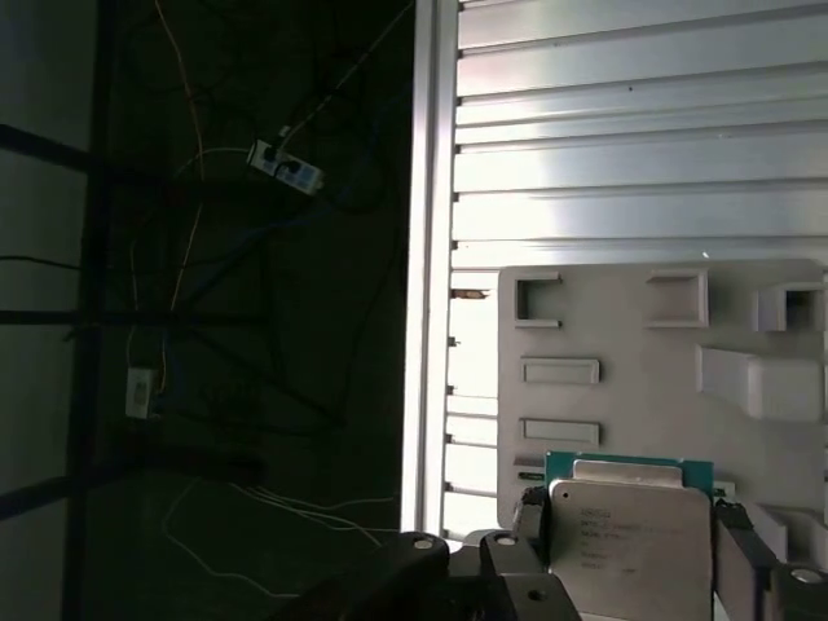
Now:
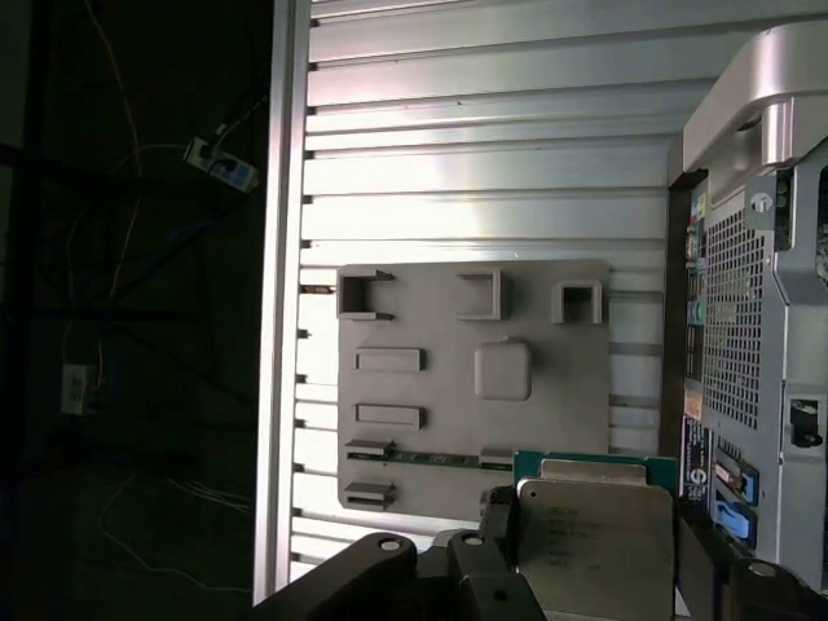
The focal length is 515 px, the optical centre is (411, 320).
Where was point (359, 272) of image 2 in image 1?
[534, 275]
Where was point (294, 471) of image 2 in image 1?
[444, 490]
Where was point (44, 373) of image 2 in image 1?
[109, 377]
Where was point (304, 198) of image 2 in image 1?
[454, 195]
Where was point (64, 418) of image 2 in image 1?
[128, 422]
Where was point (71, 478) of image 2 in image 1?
[136, 482]
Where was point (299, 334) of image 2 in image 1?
[449, 342]
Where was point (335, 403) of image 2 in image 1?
[493, 417]
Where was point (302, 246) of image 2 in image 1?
[452, 247]
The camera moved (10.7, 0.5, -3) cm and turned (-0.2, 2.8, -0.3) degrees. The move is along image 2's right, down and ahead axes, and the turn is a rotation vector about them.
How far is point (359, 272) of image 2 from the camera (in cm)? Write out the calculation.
Same point in image 1: (534, 275)
Lens distortion: small
With the camera's turn undone = (534, 275) rotated by (0.2, -2.8, 0.3) degrees = (508, 274)
Parallax in x = 508 − 359 = 149 px
Pixels from centre = 508 − 411 = 97 px
Depth = (focal length × move right − pixels from centre × move ahead) / parallax = (515 × 10.7 − 97 × (-3)) / 149 = (5510.5 − (-291)) / 149 = 5801.5 / 149 = 38.9 cm
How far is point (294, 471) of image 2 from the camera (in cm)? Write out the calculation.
Same point in image 1: (444, 490)
Lens distortion: small
With the camera's turn undone = (444, 490) rotated by (0.2, -2.8, 0.3) degrees = (418, 488)
Parallax in x = 418 − 294 = 124 px
Pixels from centre = 418 − 411 = 7 px
Depth = (focal length × move right − pixels from centre × move ahead) / parallax = (515 × 10.7 − 7 × (-3)) / 124 = (5510.5 − (-21)) / 124 = 5531.5 / 124 = 44.6 cm
